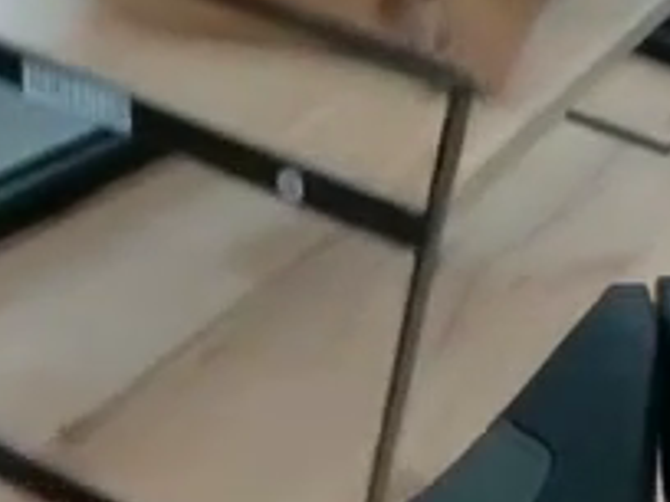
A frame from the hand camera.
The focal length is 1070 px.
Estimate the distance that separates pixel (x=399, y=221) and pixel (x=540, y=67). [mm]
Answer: Straight line: 100 millimeters.
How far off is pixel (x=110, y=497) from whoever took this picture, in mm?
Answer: Estimated at 361 millimeters.
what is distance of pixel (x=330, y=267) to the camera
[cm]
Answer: About 48.2 centimeters.
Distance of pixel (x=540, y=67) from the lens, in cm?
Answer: 32.1 centimeters or so.
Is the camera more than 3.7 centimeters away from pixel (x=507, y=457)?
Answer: yes
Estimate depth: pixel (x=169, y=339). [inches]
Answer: The camera is 16.9 inches from pixel (x=169, y=339).
